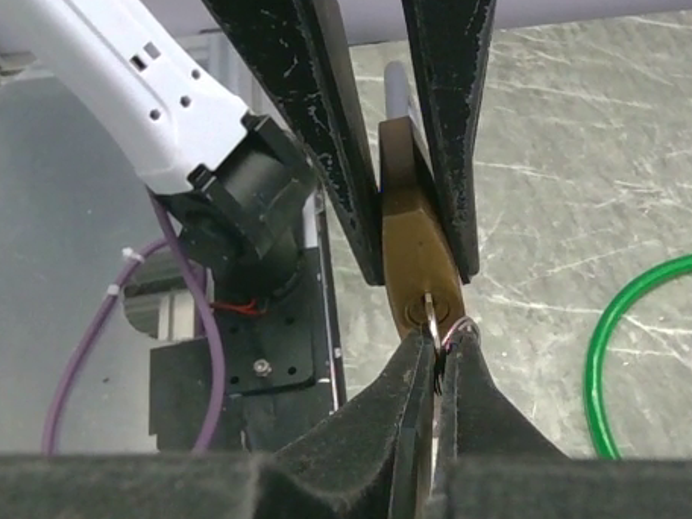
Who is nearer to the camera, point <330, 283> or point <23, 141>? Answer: point <330, 283>
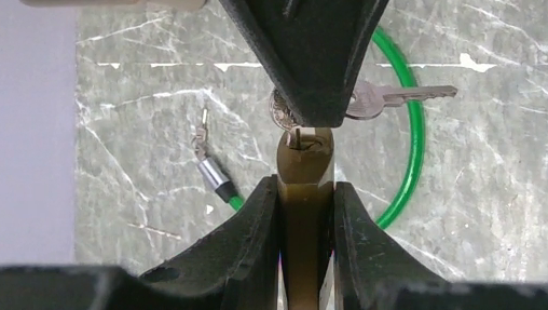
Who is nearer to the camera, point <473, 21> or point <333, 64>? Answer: point <333, 64>
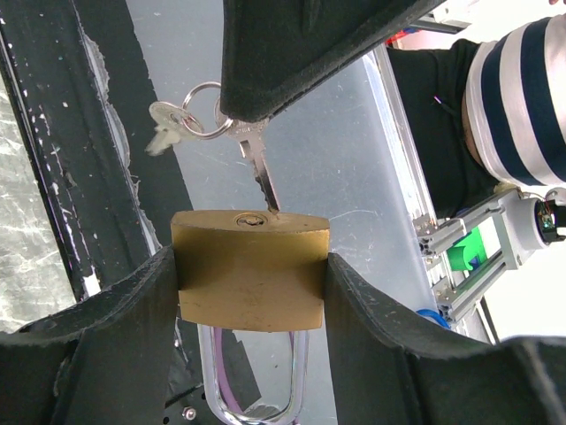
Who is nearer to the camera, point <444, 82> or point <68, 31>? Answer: point <68, 31>
